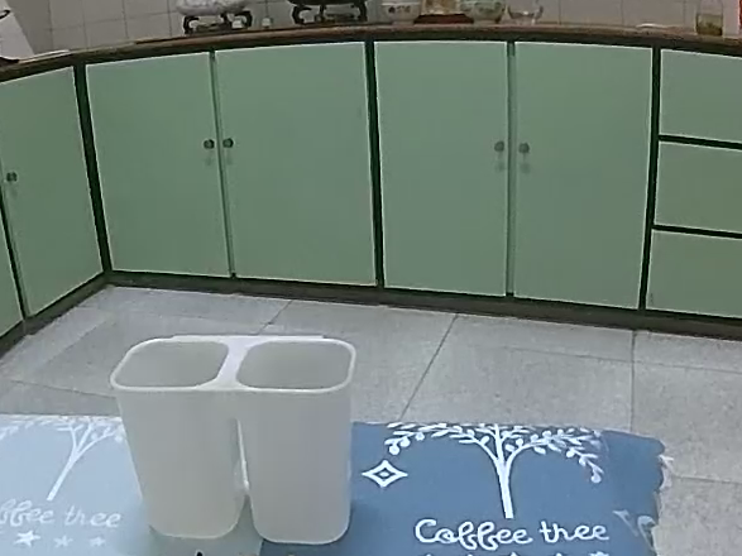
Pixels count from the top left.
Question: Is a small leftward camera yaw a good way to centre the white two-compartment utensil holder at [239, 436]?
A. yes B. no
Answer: A

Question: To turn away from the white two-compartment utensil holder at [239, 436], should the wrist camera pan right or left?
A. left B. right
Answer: B

